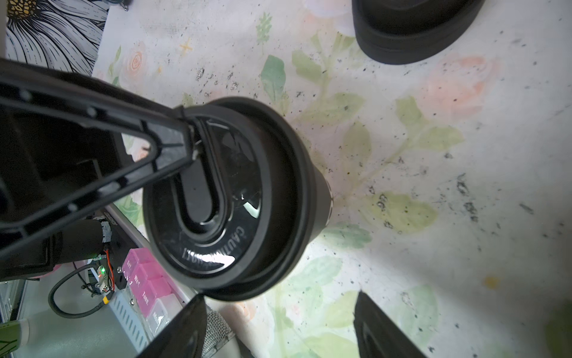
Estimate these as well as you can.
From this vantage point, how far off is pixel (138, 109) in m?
0.076 m.

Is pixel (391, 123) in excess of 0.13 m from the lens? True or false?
True.

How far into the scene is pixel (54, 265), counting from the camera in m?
0.263 m.

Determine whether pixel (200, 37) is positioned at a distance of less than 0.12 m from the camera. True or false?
False.

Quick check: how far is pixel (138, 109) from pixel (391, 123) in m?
0.173 m.

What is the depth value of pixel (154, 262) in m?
0.292 m.

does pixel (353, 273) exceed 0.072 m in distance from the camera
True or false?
True.

